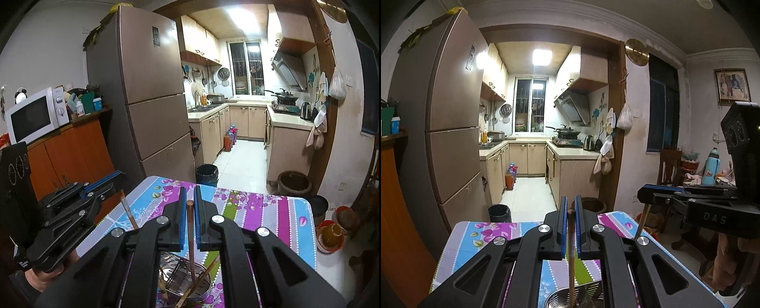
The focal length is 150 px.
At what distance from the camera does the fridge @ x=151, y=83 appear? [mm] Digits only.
812
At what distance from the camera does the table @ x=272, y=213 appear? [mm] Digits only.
427
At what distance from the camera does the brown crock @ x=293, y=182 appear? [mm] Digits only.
1244
